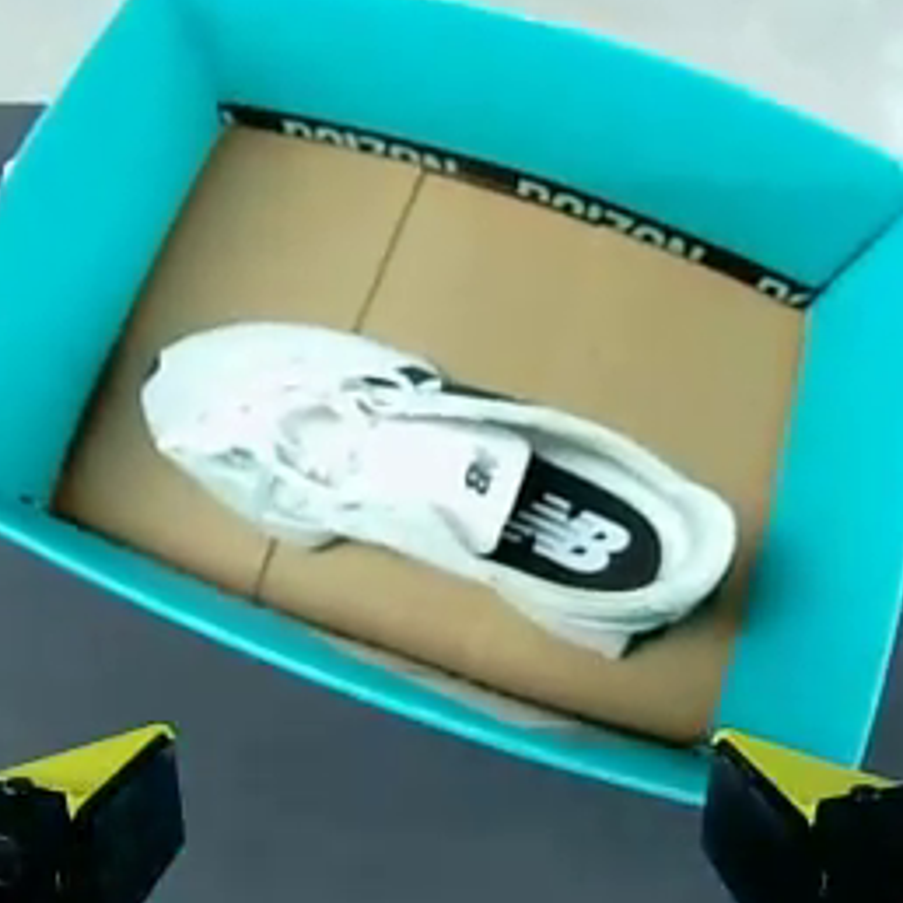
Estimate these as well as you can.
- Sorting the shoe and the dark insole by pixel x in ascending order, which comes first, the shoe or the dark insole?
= the shoe
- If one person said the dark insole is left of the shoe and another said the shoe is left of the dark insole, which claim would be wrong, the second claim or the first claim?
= the first claim
